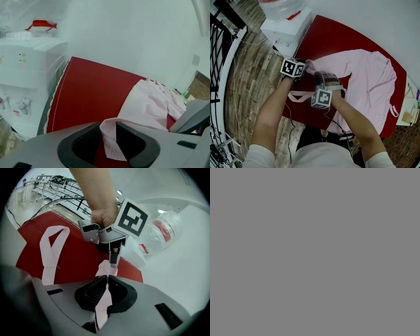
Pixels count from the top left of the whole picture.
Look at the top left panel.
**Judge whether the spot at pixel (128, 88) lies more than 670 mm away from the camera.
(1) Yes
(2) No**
2

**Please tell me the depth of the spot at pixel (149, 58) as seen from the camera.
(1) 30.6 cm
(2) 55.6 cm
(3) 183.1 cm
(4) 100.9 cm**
2

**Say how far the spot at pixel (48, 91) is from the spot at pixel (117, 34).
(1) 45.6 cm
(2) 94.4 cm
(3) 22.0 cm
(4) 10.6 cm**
1

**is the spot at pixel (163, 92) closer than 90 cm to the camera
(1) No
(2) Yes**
2

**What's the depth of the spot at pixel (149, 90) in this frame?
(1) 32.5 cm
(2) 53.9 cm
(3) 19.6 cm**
1

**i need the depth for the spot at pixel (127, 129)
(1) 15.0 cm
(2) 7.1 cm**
2

